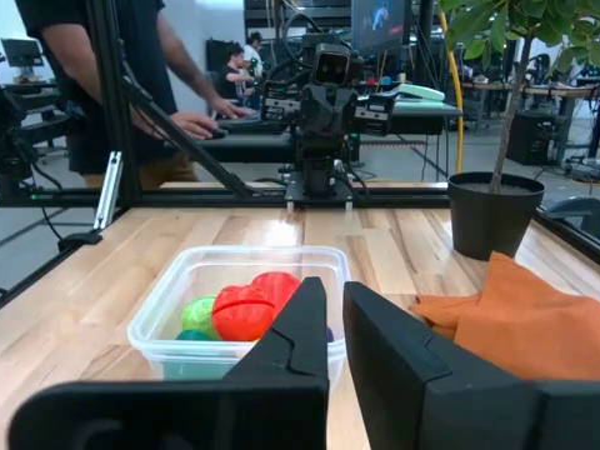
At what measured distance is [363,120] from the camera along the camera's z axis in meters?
0.593

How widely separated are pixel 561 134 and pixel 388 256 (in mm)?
4160

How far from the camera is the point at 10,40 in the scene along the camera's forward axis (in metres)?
4.306

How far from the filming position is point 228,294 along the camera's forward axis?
0.333 metres

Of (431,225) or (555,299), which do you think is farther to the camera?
(431,225)

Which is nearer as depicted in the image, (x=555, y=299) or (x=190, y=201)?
(x=555, y=299)

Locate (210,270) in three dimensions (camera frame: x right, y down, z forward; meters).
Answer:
(-0.094, 0.048, 0.422)

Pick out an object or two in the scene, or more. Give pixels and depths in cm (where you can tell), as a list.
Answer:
- person (78,53): 78.3 cm
- box (336,300)

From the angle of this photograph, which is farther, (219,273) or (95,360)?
(219,273)

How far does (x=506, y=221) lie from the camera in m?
0.517

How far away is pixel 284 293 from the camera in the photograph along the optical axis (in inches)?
14.23

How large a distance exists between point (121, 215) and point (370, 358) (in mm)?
734

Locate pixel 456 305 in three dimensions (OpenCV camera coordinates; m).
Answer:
(0.162, 0.083, 0.421)

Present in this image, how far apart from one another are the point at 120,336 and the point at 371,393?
37.7 centimetres

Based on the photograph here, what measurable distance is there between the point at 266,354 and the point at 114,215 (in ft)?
2.438

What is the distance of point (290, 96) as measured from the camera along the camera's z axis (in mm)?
589

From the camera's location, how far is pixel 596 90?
3.450 meters

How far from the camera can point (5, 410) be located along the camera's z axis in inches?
12.06
